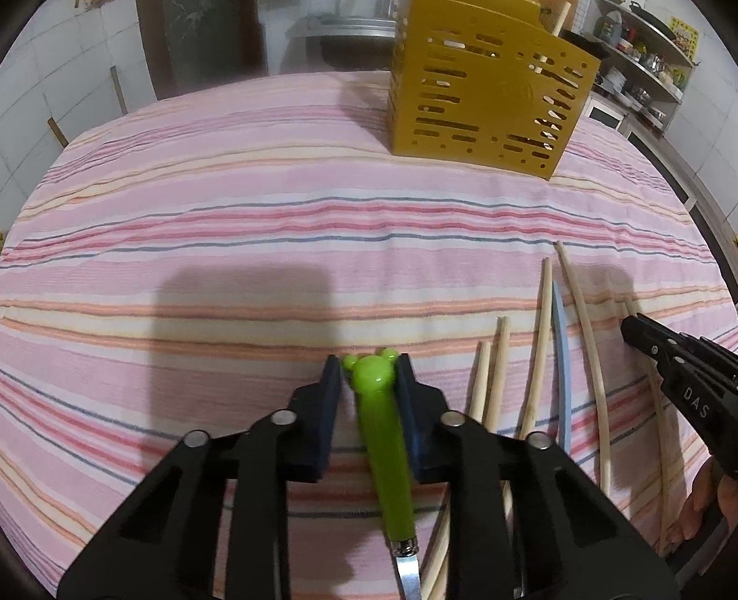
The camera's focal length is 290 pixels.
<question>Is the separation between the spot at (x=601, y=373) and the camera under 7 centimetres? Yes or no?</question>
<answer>No.</answer>
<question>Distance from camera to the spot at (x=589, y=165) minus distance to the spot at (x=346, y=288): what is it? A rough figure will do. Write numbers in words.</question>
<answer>Ten centimetres.</answer>
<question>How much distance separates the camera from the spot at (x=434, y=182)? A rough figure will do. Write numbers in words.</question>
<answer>Nineteen centimetres.</answer>
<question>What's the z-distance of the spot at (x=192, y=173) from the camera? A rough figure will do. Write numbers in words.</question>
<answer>Eighteen centimetres.</answer>
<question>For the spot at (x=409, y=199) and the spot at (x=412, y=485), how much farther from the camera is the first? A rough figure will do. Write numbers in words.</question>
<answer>Seven centimetres.</answer>
